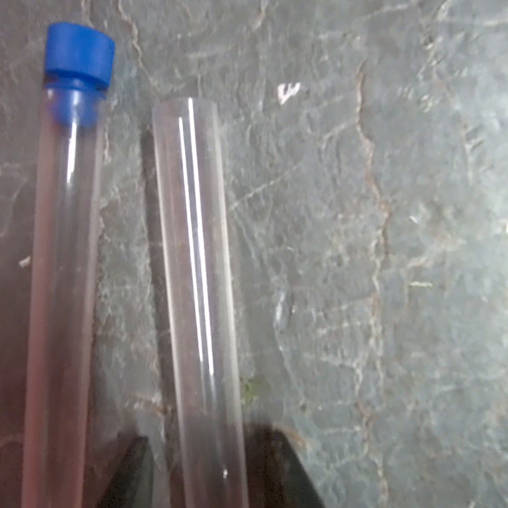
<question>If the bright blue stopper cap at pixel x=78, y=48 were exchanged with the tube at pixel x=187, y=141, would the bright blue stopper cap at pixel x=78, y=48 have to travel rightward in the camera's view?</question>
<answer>Yes</answer>
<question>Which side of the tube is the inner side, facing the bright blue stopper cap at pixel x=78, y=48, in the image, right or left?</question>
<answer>Left</answer>
